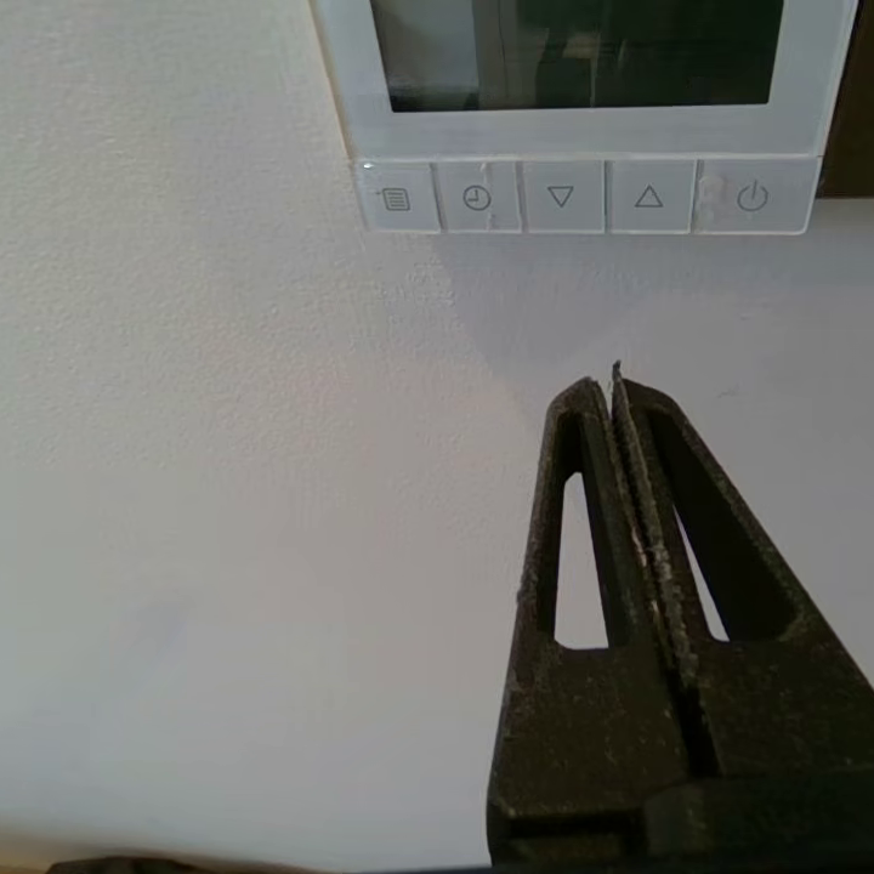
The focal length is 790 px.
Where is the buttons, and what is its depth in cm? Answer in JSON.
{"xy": [585, 197], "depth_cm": 14.4}
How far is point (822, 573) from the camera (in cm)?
24.6
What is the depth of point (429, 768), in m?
0.41
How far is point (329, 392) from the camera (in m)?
0.22
